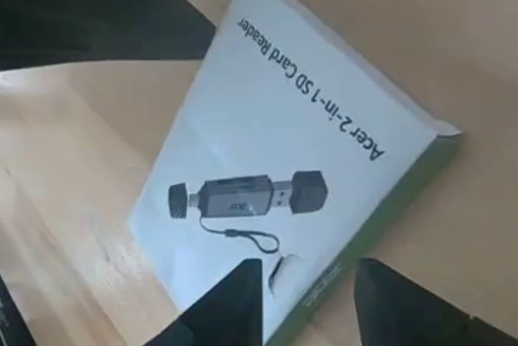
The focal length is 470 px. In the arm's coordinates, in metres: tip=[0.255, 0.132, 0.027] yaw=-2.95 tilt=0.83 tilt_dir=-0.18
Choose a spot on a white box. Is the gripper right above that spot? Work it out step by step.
White box: pixel (276, 175)
Where the gripper would land: (394, 259)
Gap right in the picture ≈ -0.033 m
Gap up in the picture ≈ 0.023 m
Picture right, in the arm's axes = (cos(yaw), sin(yaw)) = (cos(-2.95), sin(-2.95)) = (-0.982, -0.190)
Picture up, in the arm's axes = (-sin(yaw), cos(yaw)) = (0.190, -0.982)
Move = gap right × picture right + gap up × picture up = -0.033 × (-0.982, -0.190) + 0.023 × (0.190, -0.982) = (0.037, -0.016) m
Goal = tip + move = (0.255, 0.132) + (0.037, -0.016) = (0.292, 0.116) m
Length of the move = √(0.037² + (-0.016)²) = 0.040 m
Lined up (within 0.02 m)? 0.040 ≥ 0.02, so no
